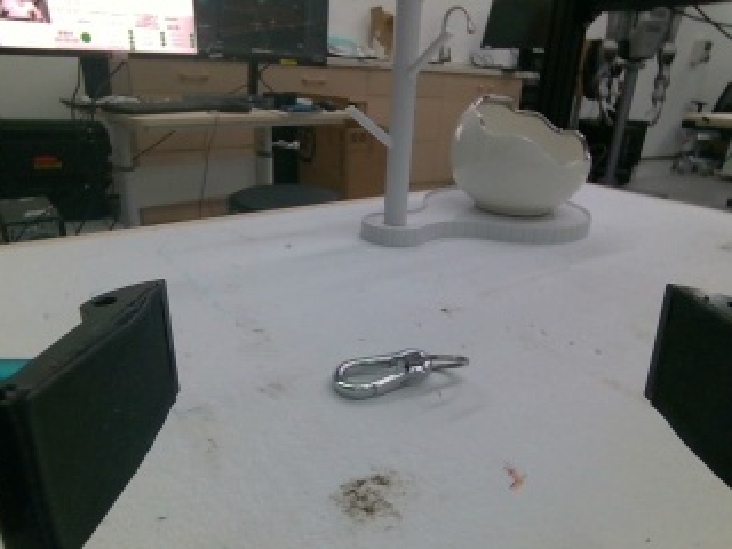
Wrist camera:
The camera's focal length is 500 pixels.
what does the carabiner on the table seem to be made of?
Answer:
shiny metal
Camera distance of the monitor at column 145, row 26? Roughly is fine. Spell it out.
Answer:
one thousand five hundred twenty-nine millimetres
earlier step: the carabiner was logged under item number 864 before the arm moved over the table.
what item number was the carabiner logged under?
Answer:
it was logged under item number 864.
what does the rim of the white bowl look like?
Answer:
it has a wavy, uneven edge with a shiny silvery trim.
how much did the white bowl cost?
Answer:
i can't tell its price from a photo.
